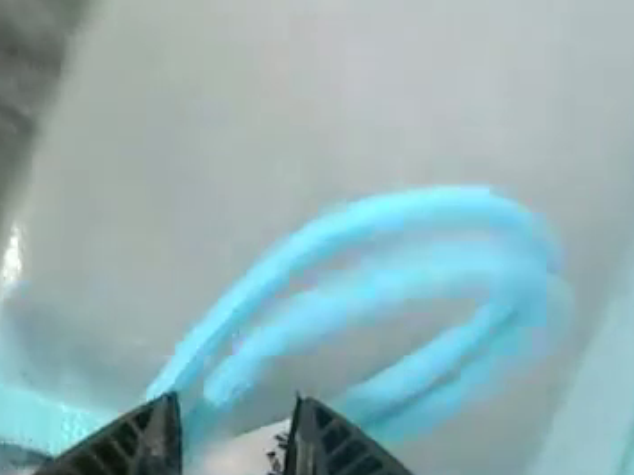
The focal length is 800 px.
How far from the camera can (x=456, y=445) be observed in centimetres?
15.8

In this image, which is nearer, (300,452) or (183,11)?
(300,452)

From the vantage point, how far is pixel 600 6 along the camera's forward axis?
16.5 centimetres

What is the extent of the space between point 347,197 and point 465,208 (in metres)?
0.023

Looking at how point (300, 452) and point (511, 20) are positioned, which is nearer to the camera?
point (300, 452)

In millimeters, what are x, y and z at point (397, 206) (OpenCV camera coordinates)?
(15, -6, 157)

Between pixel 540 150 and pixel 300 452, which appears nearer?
pixel 300 452

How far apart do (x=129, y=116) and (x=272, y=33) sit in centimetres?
3.1

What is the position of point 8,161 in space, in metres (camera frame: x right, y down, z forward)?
(-0.058, -0.014, 0.149)

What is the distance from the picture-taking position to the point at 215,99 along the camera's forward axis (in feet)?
0.506

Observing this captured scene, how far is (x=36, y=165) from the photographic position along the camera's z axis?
149 millimetres

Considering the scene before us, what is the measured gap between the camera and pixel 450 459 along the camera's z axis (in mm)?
157

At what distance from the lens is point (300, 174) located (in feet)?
0.513

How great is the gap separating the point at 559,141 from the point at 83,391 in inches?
4.12

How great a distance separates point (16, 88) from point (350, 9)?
65 mm

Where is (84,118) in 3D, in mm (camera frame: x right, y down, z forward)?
(-44, -22, 151)

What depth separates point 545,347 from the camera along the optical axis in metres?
0.164

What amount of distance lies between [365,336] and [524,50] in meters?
0.063

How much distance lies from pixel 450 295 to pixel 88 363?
7.0 centimetres

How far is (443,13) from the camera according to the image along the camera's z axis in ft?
0.527

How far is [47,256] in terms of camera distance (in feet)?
0.491
